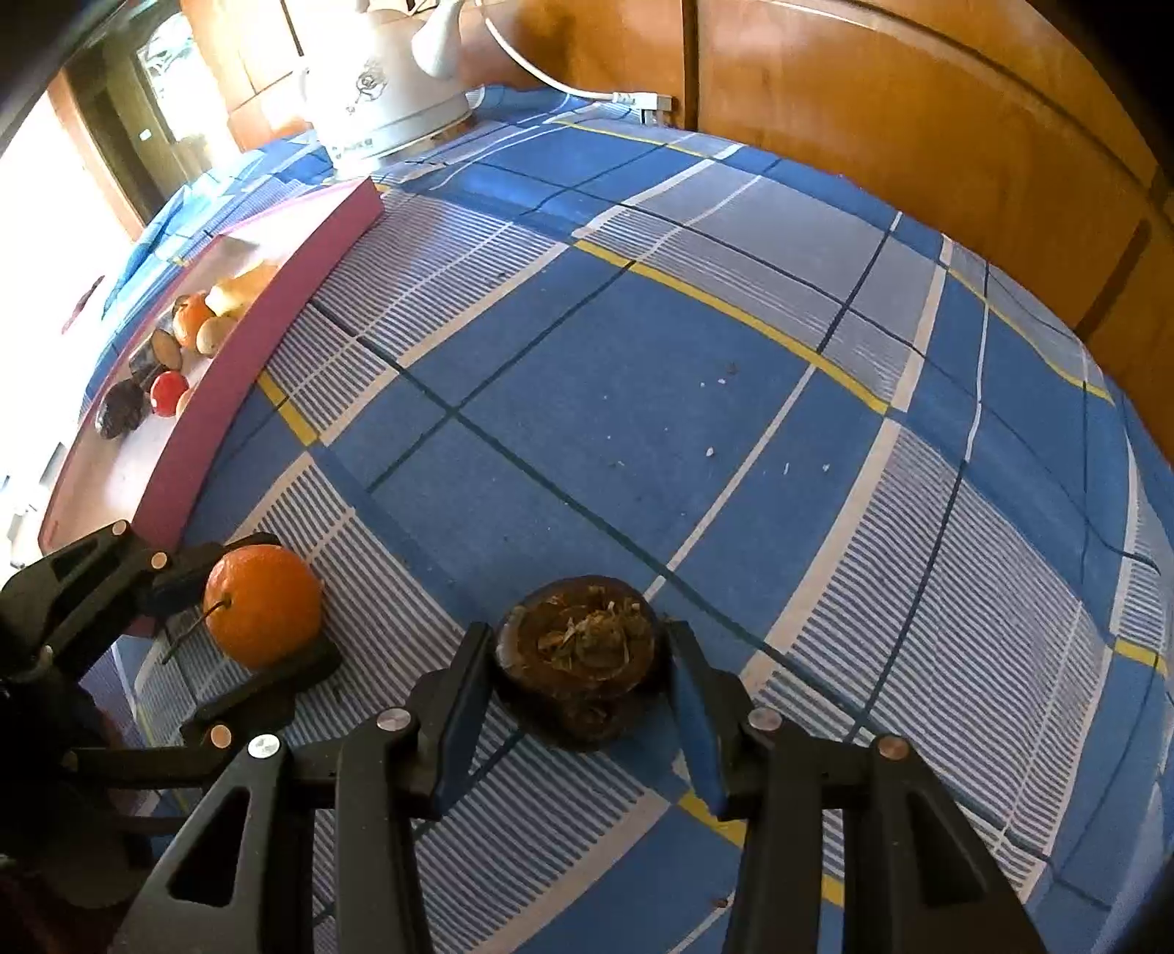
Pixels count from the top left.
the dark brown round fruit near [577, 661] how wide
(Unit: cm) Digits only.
3.8

